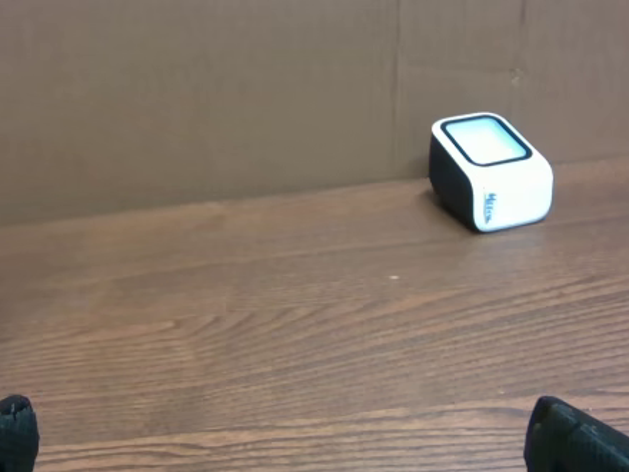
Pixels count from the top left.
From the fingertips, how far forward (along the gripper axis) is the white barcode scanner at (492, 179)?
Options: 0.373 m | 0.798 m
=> 0.373 m
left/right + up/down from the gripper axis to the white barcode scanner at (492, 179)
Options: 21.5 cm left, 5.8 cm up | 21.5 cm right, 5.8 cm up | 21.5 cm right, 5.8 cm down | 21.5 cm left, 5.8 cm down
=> 21.5 cm right, 5.8 cm down
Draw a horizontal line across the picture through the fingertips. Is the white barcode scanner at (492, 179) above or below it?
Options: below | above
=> above
